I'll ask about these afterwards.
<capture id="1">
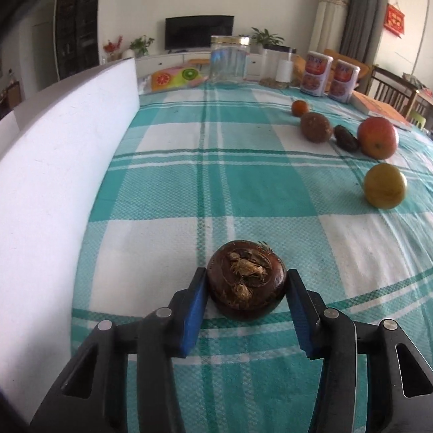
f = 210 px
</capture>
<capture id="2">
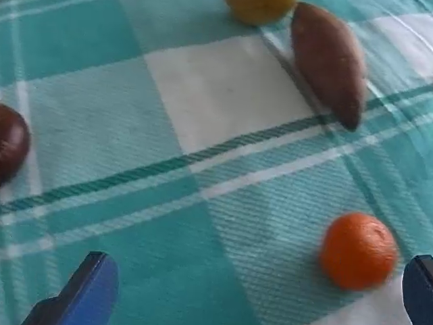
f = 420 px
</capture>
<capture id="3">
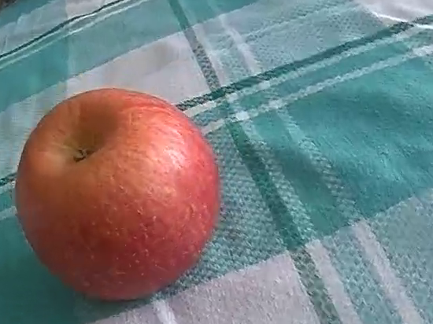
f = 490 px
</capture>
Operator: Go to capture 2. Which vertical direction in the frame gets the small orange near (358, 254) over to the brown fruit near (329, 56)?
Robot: up
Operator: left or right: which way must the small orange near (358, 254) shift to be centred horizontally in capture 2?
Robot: left
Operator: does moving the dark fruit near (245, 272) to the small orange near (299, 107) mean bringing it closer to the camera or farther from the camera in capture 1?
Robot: farther
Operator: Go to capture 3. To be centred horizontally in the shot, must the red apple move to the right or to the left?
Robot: right
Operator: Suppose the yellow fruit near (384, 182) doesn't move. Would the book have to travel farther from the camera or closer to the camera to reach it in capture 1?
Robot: closer
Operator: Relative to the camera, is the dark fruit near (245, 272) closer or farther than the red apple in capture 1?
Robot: closer
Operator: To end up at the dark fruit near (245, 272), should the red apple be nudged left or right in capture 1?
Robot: left
